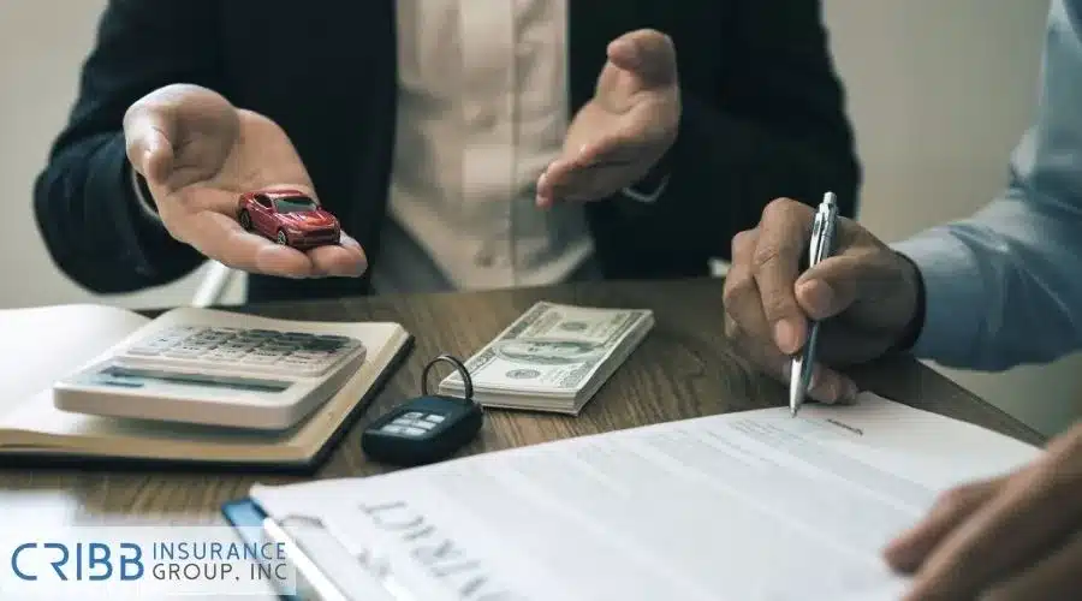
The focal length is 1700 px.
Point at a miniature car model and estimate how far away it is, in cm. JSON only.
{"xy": [287, 218], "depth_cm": 98.6}
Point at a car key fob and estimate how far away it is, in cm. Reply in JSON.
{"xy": [424, 424], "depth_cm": 88.0}
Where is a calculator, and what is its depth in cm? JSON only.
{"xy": [214, 375], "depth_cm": 89.6}
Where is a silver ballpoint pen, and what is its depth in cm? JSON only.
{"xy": [815, 257], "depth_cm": 99.0}
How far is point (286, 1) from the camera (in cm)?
139.0
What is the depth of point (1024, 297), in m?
1.14
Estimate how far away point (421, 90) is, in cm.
141.1
